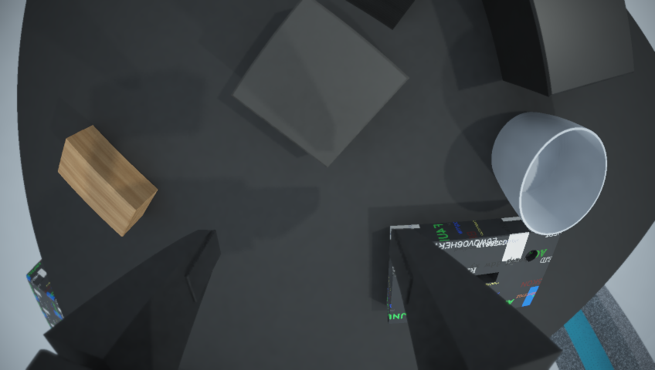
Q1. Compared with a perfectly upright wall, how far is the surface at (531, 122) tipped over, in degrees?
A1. 6 degrees

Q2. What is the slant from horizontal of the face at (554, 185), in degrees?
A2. 82 degrees

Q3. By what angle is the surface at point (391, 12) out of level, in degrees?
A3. 20 degrees

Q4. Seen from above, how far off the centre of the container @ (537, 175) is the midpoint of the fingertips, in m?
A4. 0.12 metres

